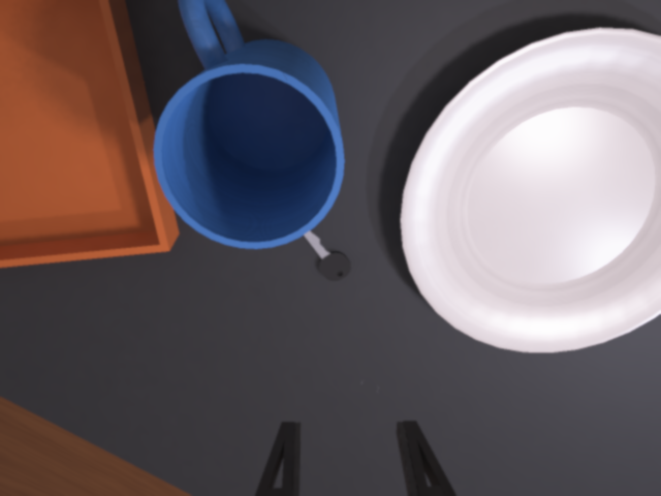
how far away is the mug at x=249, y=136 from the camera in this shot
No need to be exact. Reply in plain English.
Relative to the camera, the mug at x=249, y=136 sits at a depth of 322 mm.

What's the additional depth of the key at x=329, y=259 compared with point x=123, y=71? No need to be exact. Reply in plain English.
The depth of the key at x=329, y=259 exceeds that of point x=123, y=71 by 74 mm.

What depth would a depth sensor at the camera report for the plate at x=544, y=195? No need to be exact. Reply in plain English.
In camera coordinates, the plate at x=544, y=195 has a depth of 342 mm.

